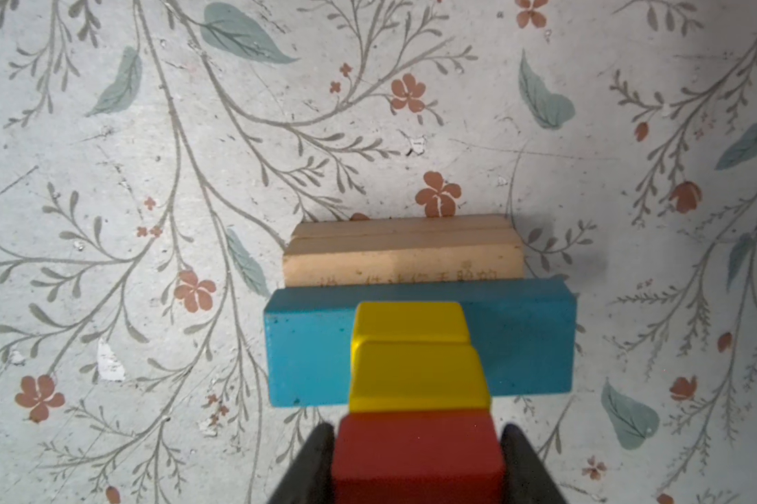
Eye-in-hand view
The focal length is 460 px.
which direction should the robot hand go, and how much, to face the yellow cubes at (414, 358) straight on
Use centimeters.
right: 0.0, up: 0.9
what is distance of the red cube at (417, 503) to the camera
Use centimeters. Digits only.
7.6
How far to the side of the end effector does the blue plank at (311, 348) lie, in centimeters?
left: 2.9
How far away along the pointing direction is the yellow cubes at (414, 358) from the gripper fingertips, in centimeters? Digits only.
1.5
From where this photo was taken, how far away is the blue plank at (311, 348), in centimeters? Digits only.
13.1
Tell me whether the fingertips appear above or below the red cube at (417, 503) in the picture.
above
